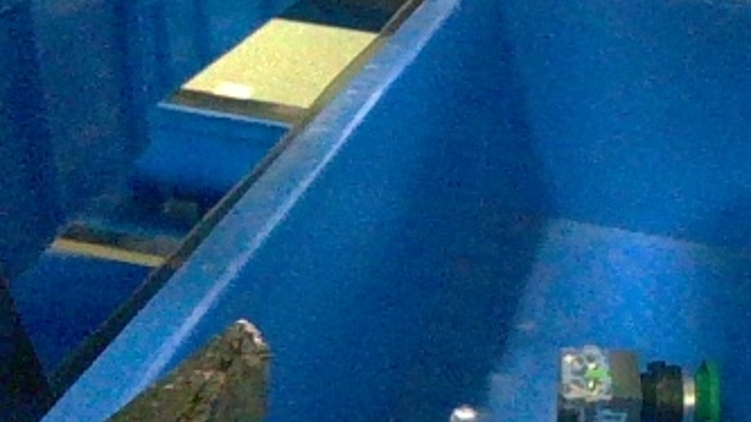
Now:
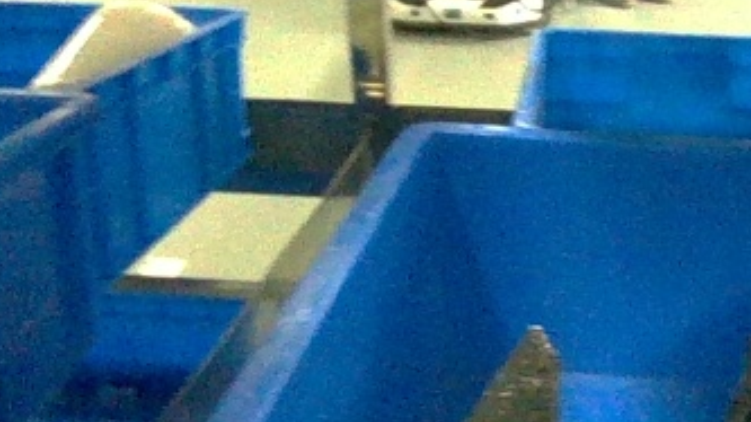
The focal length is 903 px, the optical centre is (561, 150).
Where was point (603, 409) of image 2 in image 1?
[637, 265]
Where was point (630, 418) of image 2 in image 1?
[662, 277]
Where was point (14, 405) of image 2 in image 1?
[67, 198]
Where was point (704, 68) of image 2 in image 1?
out of view
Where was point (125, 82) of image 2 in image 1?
out of view
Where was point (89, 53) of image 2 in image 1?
out of view
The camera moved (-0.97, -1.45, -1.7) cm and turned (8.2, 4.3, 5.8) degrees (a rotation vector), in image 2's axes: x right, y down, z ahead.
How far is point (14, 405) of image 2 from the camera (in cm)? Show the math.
Same point in image 1: (67, 198)
Lens distortion: small
Without the rotation = (67, 198) rotated by (-8.2, -4.3, -5.8) degrees = (-23, 392)
Parallax in x = -23 - 14 = -37 px
Pixels from centre = -23 - 561 = -584 px
Depth = (focal length × move right - pixels from centre × move ahead) / parallax = (903 × (-0.97) - (-584) × (-1.7)) / (-37) = (-875.91 - 992.8) / (-37) = -1868.71 / (-37) = 50.5 cm
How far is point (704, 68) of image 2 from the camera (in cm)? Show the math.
Same point in image 1: out of view, so can't triangulate
Depth ≈ 100.3 cm
